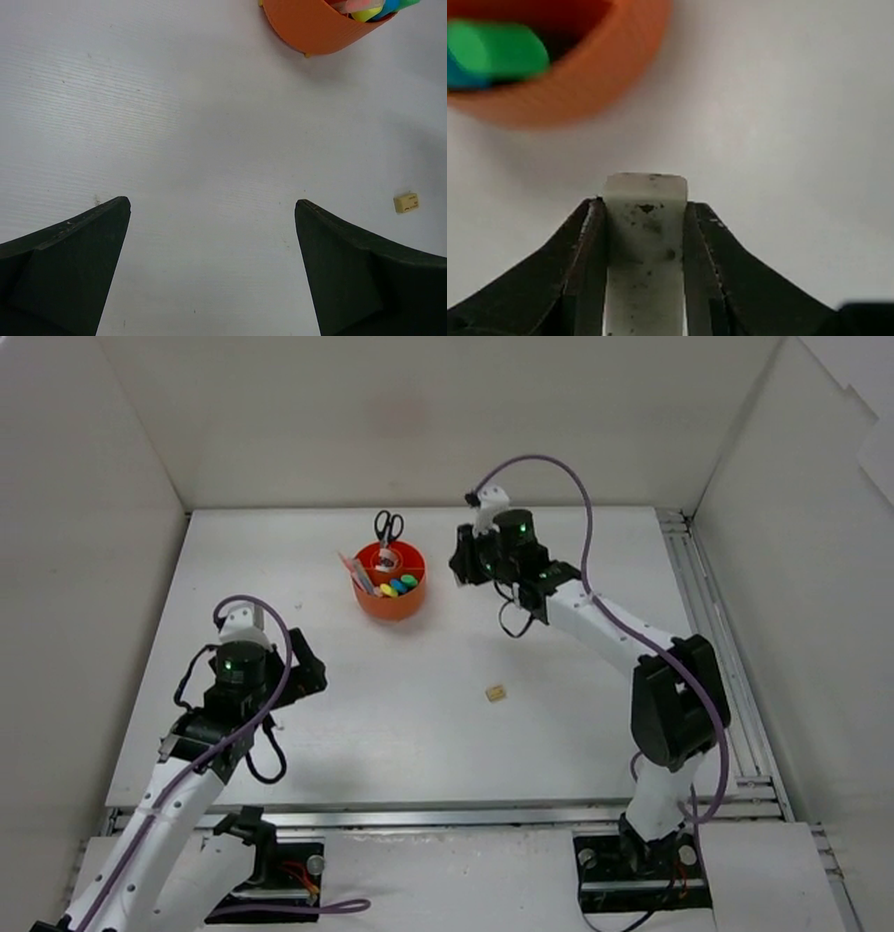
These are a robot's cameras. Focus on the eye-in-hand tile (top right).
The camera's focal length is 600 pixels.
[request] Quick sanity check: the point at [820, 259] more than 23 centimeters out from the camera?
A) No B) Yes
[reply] B
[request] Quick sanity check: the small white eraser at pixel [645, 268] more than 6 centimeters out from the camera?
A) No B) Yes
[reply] B
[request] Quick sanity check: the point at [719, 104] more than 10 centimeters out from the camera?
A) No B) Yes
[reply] B
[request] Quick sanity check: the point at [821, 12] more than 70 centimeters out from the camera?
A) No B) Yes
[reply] A
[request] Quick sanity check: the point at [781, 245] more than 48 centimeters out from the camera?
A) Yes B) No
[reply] B
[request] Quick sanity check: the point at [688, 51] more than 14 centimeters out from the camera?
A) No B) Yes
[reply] B
